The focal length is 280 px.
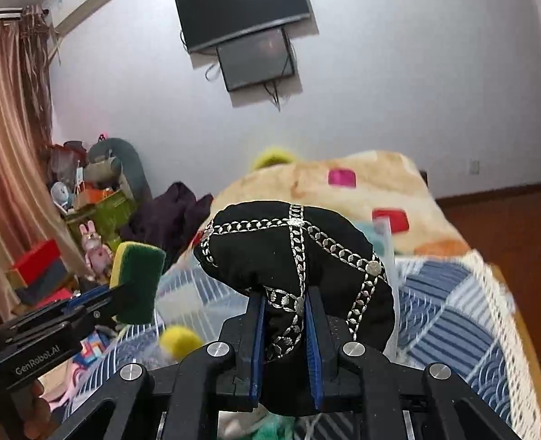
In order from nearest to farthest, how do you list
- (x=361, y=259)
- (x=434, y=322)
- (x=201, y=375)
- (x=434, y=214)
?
(x=201, y=375), (x=361, y=259), (x=434, y=322), (x=434, y=214)

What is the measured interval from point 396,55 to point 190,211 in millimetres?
1353

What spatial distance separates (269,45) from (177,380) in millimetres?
1569

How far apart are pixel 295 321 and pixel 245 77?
5.023 feet

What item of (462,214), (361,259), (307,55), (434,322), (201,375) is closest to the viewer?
(201,375)

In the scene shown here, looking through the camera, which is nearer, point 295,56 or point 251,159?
point 295,56

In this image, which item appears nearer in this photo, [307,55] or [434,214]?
[434,214]

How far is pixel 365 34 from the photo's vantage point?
1242 mm

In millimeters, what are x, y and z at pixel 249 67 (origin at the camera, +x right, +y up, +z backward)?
(-118, 822, -1367)

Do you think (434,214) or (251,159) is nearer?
(434,214)

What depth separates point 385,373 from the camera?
6.5 centimetres

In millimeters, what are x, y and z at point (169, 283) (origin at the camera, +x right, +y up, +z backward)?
(-174, -108, -457)

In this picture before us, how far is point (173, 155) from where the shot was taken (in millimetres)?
1734

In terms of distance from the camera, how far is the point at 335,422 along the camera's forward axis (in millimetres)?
182

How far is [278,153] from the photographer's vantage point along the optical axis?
161.4 cm

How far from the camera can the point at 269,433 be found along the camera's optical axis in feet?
0.54

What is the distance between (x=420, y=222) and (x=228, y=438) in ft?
1.85

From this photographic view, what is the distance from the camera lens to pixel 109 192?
1606 mm

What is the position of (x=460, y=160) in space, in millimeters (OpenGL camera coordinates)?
(1178, 379, -1444)

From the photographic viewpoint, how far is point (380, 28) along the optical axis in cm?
121.0

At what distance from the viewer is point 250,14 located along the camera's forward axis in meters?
1.23

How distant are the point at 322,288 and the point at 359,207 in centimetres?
58.2

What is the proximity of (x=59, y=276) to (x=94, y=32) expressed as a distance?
1702 mm
